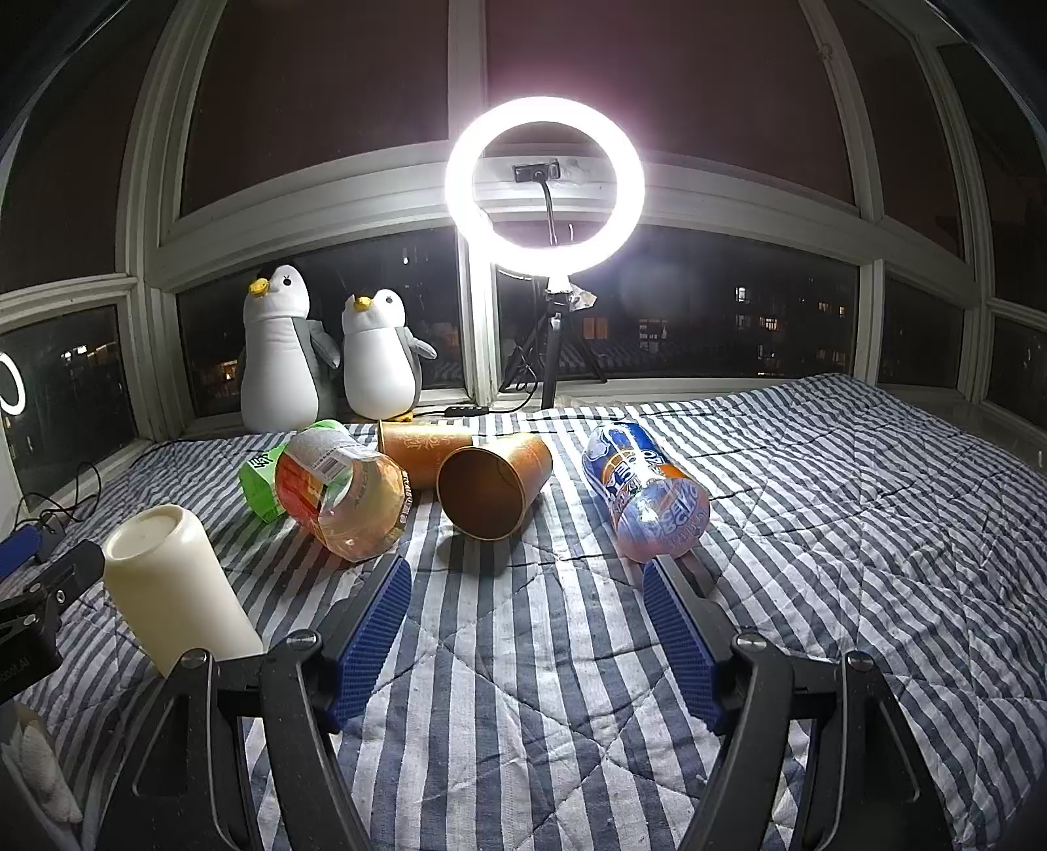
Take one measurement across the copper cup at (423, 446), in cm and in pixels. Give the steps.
Actual size ≈ 6.0 cm
Opposite edges: (422, 490), (425, 423)
Apparent size = √((425 - 422)² + (490 - 423)²) = 67 px
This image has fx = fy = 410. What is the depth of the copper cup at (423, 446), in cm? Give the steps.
Distance = focal length · actual size / apparent size = 410 · 6.0 / 67 = 36.7 cm
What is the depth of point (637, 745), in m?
0.137
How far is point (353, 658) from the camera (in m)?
0.073
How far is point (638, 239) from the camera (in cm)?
61.8
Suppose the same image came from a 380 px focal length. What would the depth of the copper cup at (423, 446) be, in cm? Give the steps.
Distance = focal length · actual size / apparent size = 380 · 6.0 / 67 = 34.0 cm
